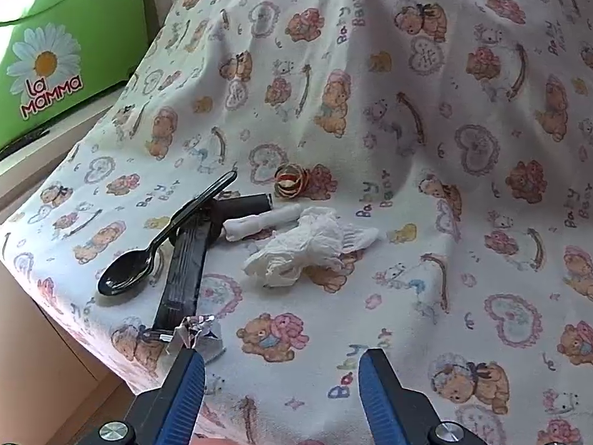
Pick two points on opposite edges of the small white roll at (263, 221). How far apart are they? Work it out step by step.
Real span ≈ 5.7 cm
Opposite edges: (221, 233), (308, 210)
Apparent span = √((308 - 221)² + (233 - 210)²) = 90 px
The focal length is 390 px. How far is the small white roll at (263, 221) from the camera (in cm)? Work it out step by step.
Depth = focal length × real span / apparent span = 390 × 5.7 / 90 = 24.7 cm
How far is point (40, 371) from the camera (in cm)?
46.5
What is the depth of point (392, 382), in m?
0.096
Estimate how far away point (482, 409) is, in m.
0.137
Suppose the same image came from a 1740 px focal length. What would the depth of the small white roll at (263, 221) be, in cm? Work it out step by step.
Depth = focal length × real span / apparent span = 1740 × 5.7 / 90 = 110.2 cm
